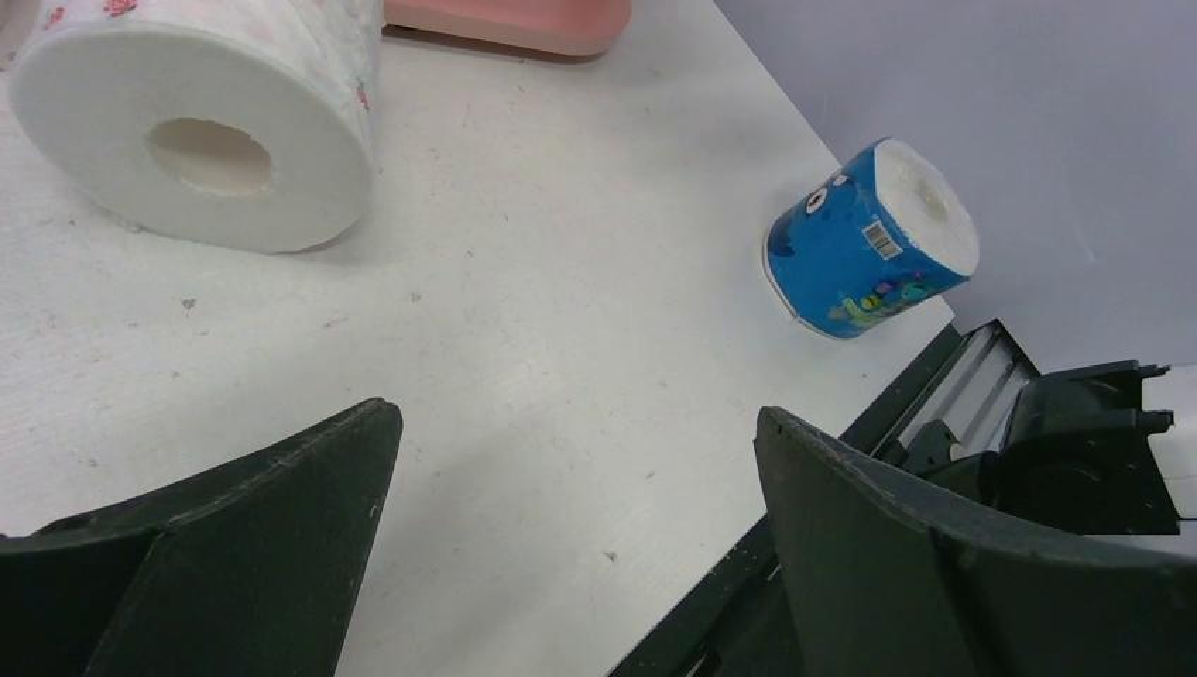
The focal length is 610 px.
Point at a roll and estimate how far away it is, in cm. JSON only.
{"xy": [874, 246], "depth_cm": 38.4}
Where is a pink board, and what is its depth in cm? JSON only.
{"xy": [566, 34], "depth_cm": 42.0}
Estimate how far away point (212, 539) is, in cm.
7.8
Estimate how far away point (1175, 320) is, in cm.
51.8
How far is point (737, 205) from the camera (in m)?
0.478
